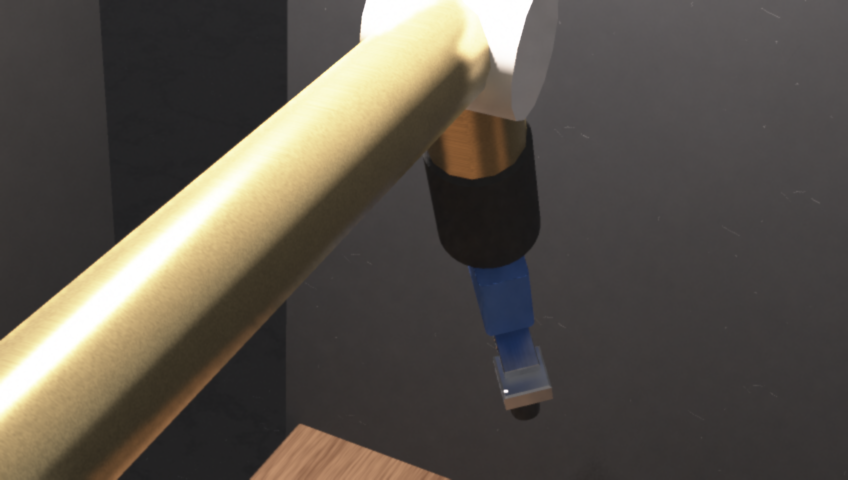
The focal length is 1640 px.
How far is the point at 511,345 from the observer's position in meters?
0.788

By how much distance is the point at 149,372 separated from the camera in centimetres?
40.1

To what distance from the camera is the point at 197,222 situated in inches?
17.63

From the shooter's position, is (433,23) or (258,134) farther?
(433,23)

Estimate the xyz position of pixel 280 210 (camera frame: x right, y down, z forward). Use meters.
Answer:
(-0.041, -0.008, 0.470)

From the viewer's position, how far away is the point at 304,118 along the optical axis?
1.684 ft

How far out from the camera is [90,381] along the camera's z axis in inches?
15.13

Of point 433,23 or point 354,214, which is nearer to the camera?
point 354,214

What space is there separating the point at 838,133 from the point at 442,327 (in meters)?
0.305

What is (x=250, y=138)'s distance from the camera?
505 mm

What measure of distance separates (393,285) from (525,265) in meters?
0.313

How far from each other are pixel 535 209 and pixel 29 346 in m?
0.384

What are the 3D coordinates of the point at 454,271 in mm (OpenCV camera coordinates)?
(19, 20, 1033)

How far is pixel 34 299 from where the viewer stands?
3.663ft

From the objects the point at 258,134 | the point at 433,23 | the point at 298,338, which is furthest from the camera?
the point at 298,338

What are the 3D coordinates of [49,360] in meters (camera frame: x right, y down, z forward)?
(-0.088, 0.028, 0.383)

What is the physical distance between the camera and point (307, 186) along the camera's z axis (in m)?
0.485

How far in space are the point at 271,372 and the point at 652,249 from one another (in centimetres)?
132.8

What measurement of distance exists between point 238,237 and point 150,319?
0.049m

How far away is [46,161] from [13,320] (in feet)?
0.364

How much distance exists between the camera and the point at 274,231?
1.522 feet

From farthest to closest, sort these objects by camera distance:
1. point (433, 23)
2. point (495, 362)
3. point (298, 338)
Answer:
1. point (298, 338)
2. point (495, 362)
3. point (433, 23)
